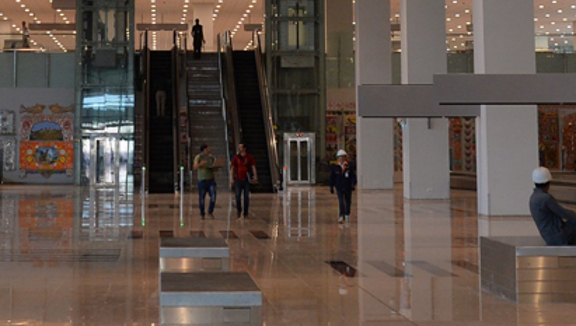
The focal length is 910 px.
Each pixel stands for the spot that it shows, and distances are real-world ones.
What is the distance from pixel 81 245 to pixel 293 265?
3.76 meters

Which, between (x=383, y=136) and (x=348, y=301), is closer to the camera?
(x=348, y=301)

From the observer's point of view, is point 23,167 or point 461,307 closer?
point 461,307

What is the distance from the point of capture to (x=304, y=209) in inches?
892

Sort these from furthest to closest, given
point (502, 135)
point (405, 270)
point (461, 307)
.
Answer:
1. point (502, 135)
2. point (405, 270)
3. point (461, 307)

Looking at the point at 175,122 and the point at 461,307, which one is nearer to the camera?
the point at 461,307

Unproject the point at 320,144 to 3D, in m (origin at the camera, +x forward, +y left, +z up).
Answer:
(36.16, -1.23, 0.73)

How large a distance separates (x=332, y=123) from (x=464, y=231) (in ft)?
70.1

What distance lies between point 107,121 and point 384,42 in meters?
11.3

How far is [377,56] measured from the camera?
3151 centimetres

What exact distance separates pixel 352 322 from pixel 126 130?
28178 millimetres

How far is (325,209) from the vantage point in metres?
22.7

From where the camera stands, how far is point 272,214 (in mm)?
20728

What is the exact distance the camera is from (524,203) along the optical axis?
1969 cm

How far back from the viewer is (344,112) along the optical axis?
37.8 meters

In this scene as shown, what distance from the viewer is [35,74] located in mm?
35983

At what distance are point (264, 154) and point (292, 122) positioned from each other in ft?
14.4

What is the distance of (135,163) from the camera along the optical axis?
107ft

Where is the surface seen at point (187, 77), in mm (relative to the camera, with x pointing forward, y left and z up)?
(36862, 4108, 3476)

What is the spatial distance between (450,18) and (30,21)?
79.3 feet

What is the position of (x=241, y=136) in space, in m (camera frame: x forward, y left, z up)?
(32.79, 1.67, 0.96)

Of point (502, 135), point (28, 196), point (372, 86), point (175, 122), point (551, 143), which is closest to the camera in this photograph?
point (372, 86)

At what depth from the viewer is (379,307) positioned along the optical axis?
876cm
